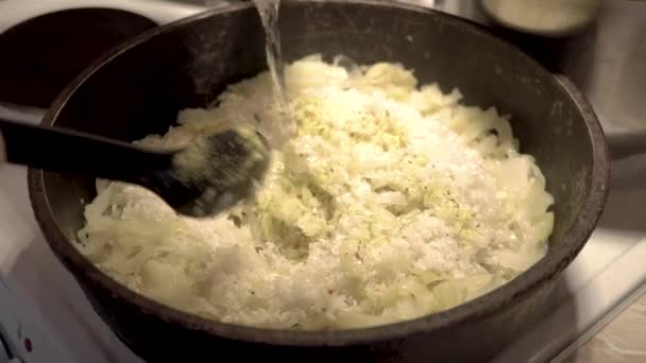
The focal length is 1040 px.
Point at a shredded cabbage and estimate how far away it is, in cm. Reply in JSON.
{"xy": [336, 206], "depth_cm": 52.5}
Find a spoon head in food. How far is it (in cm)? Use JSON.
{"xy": [217, 171], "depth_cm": 48.4}
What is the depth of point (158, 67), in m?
0.565
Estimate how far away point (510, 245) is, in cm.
51.1
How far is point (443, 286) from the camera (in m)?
0.473
